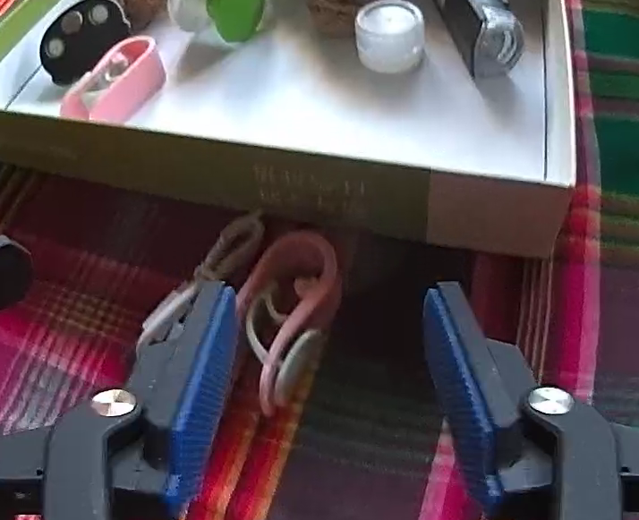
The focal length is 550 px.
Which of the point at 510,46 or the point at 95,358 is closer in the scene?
the point at 95,358

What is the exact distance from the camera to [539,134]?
177 mm

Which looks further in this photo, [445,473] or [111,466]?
[445,473]

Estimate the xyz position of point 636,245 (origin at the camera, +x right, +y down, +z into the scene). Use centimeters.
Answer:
(9.9, -0.1, 15.2)

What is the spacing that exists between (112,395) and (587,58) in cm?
21.0

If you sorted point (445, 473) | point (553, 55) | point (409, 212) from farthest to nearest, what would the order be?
1. point (553, 55)
2. point (409, 212)
3. point (445, 473)

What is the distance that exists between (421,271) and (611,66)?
124 mm

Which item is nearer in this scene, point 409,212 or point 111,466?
point 111,466

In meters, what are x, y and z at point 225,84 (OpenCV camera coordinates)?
(-0.039, -0.070, 0.212)

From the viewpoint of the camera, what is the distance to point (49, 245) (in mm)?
183

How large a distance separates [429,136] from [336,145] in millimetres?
33

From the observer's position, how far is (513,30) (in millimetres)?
176

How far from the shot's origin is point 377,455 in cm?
13.5

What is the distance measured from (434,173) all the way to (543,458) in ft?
0.258

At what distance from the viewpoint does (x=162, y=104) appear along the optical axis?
21.1 cm

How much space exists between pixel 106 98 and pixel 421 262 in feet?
0.429

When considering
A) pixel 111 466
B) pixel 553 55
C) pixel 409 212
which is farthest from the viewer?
pixel 553 55

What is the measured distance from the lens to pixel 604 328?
142mm

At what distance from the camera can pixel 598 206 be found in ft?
0.530

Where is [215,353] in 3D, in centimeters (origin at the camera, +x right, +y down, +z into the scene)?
(-1.9, 1.8, 10.2)

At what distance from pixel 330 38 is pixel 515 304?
13.8 centimetres

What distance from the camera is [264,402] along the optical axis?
133 mm

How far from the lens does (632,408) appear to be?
129mm
